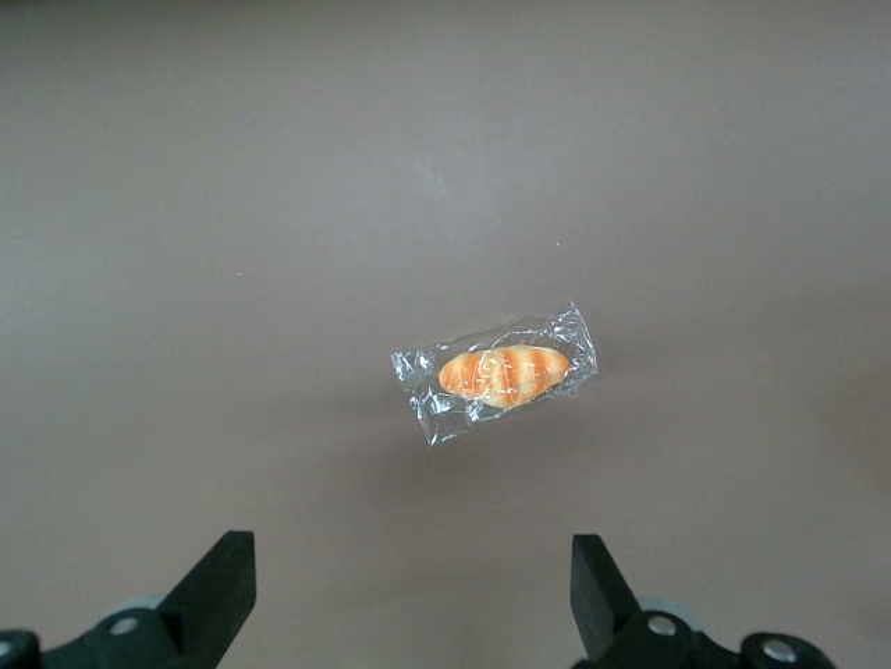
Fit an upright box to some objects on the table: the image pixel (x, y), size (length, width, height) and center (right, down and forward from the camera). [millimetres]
- plastic wrapped bread: [453, 388]; [205, 102, 33]; [57, 43, 562] mm

